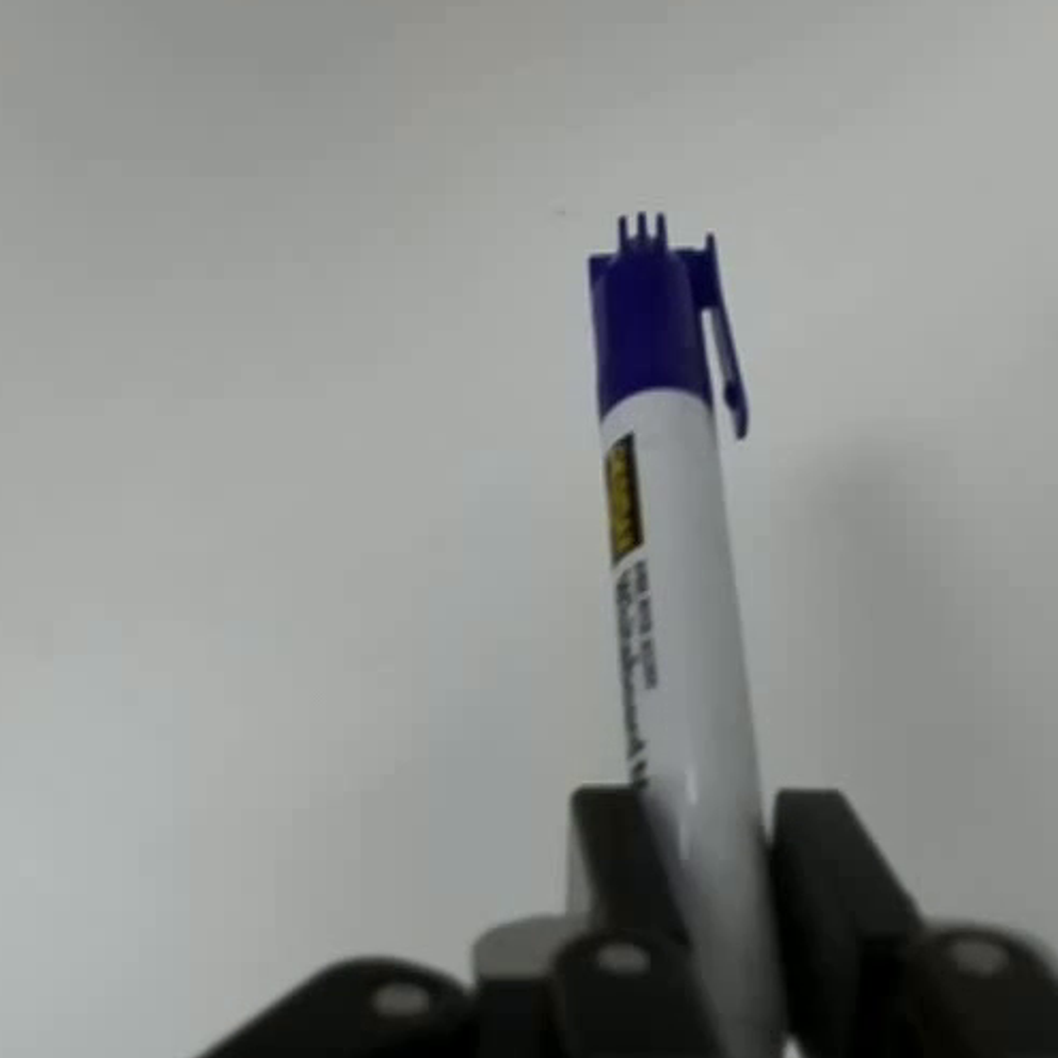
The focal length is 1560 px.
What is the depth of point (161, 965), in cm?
38.1
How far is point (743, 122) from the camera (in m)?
0.324
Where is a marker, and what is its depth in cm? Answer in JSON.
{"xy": [685, 581], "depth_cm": 18.2}
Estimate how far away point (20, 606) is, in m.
0.390
